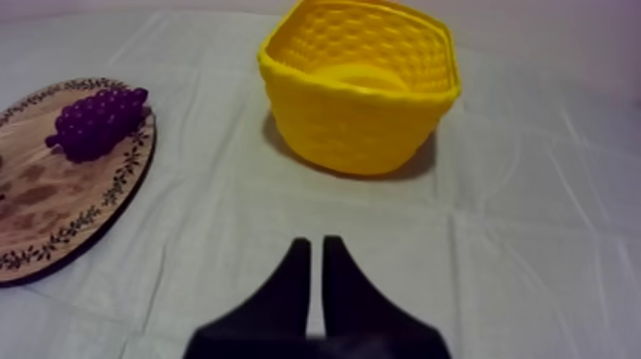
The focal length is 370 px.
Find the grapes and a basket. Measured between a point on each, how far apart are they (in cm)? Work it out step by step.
Grapes: pixel (94, 122), depth ~ 31.8 cm
Basket: pixel (353, 134), depth ~ 31.0 cm
Gap in the image plane ~ 26.0 cm
Depth gap = 31.8 - 31.0 = 0.8 cm
Straight-line distance = sqrt(gap in the image plane**2 + depth gap**2) = sqrt(26.0**2 + 0.8**2) = 26.0 cm
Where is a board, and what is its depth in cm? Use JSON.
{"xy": [39, 210], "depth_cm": 28.4}
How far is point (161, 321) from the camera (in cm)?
24.3
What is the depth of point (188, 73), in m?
0.454
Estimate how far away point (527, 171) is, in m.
0.401
